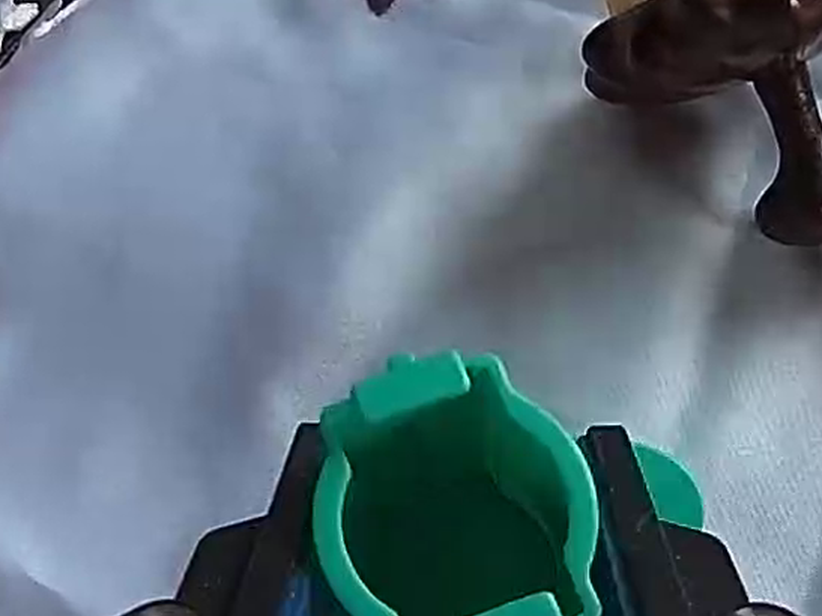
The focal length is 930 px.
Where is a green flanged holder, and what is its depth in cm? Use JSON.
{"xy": [450, 505], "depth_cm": 10.9}
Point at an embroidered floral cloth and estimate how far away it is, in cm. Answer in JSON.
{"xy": [191, 98], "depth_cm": 18.5}
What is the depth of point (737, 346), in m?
0.153
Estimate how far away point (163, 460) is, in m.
0.148
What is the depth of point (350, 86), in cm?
18.4
